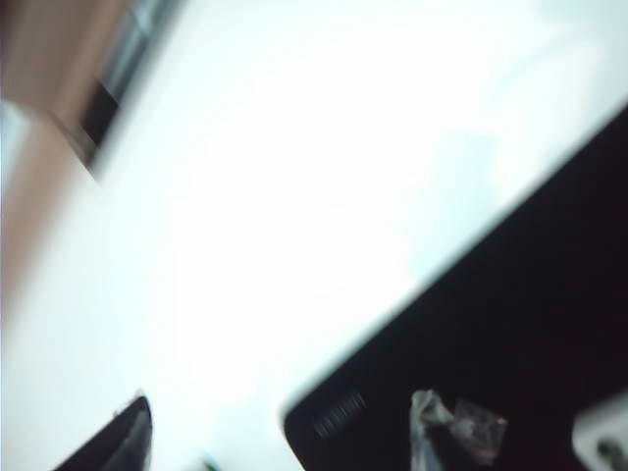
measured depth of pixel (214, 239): 11.4 inches.
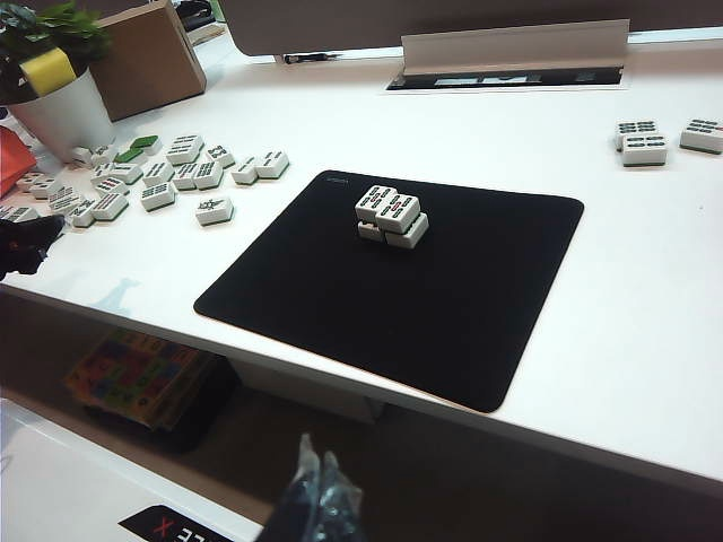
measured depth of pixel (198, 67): 43.1 inches.
